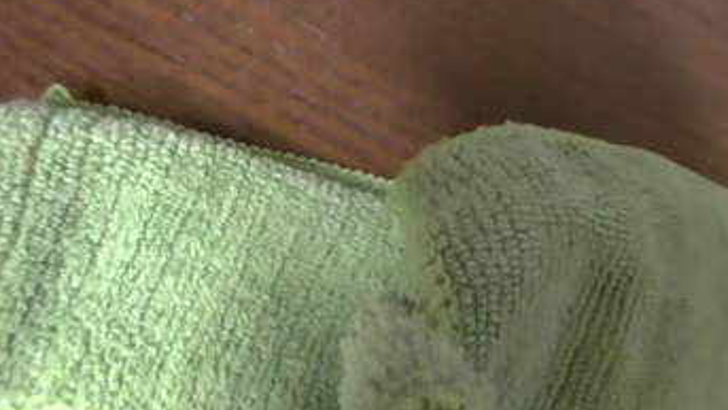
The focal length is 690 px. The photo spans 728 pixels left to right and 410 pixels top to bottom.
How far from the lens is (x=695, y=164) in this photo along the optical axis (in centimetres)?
19.2

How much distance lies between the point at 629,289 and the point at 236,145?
0.097m

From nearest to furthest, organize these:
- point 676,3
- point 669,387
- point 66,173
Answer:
point 66,173, point 669,387, point 676,3

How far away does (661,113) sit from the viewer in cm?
19.5

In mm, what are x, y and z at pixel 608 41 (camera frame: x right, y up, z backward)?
(70, 46, -197)

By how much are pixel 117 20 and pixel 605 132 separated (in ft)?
0.421

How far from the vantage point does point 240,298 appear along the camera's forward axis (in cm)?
14.7

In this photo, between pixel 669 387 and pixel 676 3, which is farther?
pixel 676 3

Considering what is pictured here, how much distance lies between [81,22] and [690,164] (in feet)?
0.535

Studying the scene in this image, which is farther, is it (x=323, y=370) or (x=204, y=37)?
(x=204, y=37)

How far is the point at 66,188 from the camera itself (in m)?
0.144

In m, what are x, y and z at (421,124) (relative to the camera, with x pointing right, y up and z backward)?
(0.015, 0.020, -0.178)

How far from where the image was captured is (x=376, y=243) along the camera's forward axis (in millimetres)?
151

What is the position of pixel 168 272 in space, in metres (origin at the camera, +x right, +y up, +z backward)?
(-0.041, -0.014, -0.146)

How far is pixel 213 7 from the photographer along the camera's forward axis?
176mm

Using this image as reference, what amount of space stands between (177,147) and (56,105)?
1.21 inches

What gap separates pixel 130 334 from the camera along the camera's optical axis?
0.469ft

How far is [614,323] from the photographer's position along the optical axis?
158 mm

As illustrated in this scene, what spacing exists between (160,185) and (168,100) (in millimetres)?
29

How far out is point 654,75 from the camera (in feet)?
0.649

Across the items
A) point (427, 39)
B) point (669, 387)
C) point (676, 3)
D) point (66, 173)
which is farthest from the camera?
point (676, 3)

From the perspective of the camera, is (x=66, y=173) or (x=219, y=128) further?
(x=219, y=128)

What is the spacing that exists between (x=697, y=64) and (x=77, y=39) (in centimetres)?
16.9
